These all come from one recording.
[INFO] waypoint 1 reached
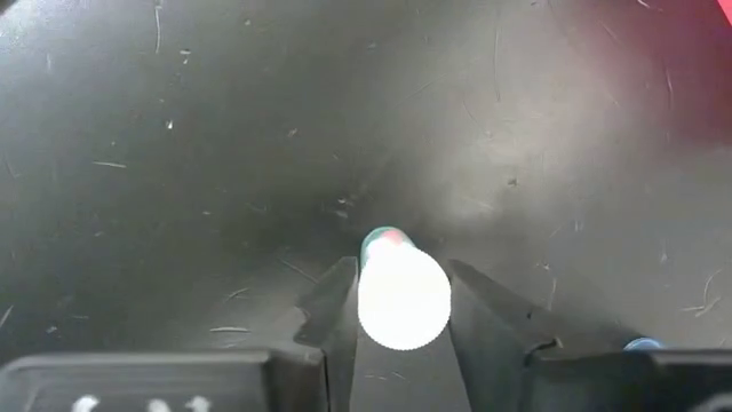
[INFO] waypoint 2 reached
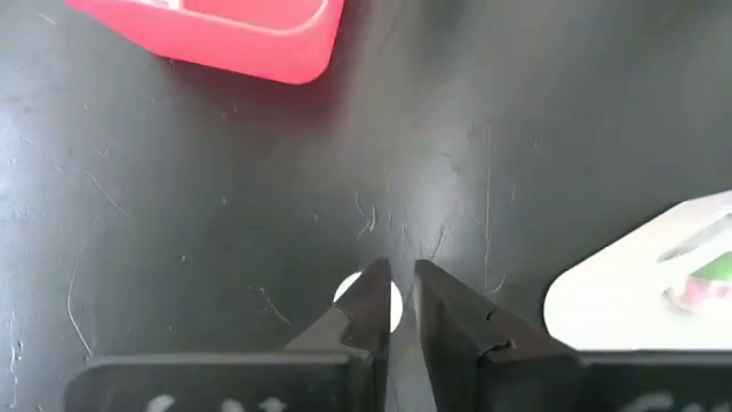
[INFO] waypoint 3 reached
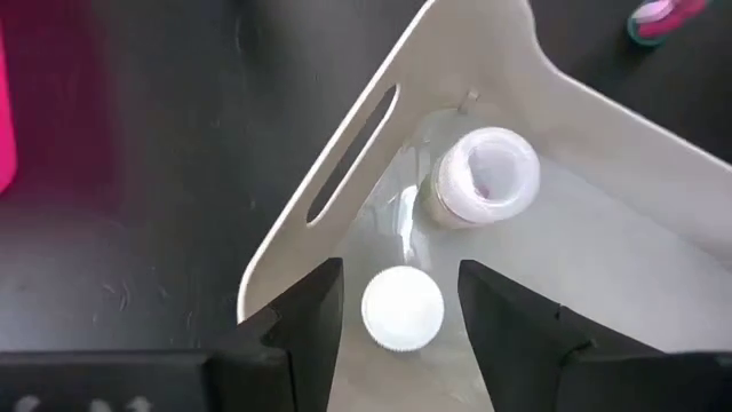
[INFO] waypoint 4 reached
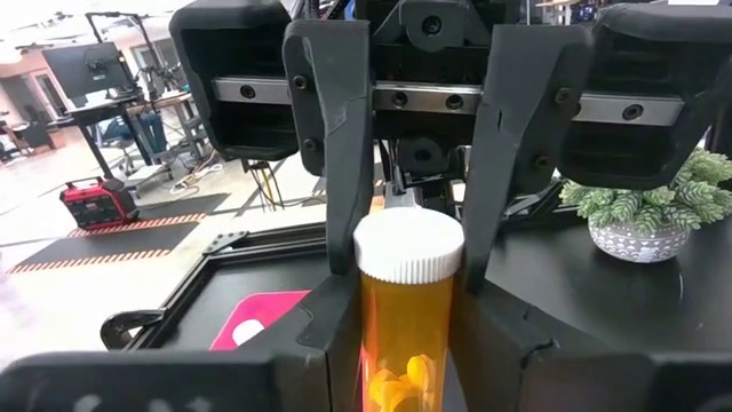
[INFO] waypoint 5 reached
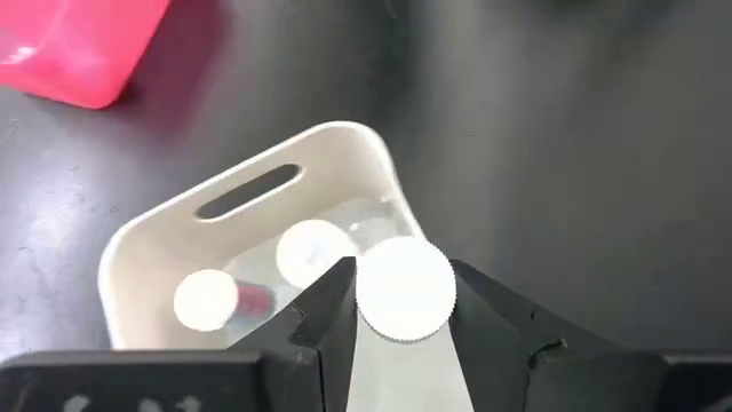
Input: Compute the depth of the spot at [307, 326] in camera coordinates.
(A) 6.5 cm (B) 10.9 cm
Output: A
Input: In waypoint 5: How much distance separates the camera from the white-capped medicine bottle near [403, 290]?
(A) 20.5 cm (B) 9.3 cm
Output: B
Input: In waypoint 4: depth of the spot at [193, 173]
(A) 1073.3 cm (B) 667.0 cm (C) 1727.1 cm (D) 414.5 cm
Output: D
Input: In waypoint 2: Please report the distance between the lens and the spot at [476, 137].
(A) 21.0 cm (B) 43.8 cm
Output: A
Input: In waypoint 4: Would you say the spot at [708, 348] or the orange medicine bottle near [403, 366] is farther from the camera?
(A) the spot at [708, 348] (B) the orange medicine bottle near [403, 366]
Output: A
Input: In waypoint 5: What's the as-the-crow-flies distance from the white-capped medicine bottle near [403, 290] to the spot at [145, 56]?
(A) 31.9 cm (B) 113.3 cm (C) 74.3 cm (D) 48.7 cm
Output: A
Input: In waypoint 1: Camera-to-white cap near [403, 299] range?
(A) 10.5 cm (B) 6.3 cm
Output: A
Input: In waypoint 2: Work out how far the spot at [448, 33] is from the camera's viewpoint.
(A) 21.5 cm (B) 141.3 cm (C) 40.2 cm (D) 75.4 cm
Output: A
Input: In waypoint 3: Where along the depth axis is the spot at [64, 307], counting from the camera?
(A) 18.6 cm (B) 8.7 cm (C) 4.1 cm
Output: A
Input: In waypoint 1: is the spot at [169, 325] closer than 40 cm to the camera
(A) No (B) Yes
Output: B
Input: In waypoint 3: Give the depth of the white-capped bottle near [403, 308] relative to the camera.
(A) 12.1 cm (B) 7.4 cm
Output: A
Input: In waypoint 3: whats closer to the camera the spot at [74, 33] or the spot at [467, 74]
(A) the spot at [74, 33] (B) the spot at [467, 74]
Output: B
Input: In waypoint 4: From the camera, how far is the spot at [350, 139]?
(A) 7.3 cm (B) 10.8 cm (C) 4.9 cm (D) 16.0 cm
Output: B
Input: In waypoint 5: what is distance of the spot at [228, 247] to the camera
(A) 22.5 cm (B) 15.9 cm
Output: A
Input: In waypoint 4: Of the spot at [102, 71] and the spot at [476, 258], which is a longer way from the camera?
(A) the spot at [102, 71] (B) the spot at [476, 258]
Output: A
